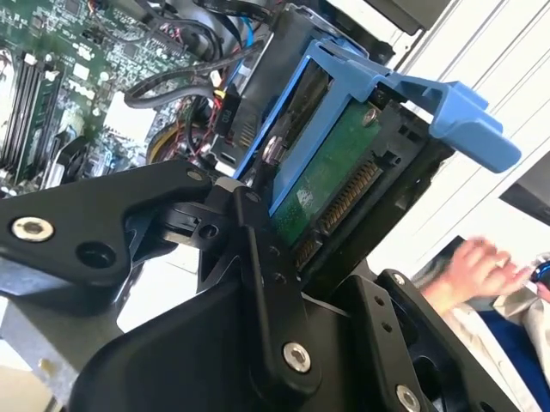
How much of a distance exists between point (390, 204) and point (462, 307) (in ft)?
2.605

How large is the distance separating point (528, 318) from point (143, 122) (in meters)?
0.912

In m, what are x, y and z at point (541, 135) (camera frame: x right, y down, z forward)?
(0.317, -0.082, 0.398)

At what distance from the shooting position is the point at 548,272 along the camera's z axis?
2.141 ft

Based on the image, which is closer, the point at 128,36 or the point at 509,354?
the point at 128,36

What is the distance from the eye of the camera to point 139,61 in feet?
1.119

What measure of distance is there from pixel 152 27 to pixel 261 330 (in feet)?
1.130

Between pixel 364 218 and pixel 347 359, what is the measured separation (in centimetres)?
3.8

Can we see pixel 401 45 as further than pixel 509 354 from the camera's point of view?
No

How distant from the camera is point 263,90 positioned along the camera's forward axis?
9.00 inches

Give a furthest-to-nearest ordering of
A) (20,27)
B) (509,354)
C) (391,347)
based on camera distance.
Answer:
(509,354)
(20,27)
(391,347)

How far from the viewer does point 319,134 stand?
124mm

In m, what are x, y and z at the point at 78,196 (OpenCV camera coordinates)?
(-0.045, -0.002, 0.078)

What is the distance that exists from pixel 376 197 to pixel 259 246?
0.036 meters

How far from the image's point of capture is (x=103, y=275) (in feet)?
0.212

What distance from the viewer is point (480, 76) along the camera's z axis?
14.37 inches

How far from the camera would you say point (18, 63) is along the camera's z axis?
0.341m

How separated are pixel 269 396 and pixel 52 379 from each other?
0.128ft

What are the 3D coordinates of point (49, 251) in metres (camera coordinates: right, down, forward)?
(-0.042, 0.009, 0.063)

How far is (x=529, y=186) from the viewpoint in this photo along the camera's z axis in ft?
1.498

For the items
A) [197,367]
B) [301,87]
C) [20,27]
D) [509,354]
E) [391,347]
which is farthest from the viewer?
[509,354]

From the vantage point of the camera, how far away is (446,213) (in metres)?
0.460

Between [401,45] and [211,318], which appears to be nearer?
[211,318]
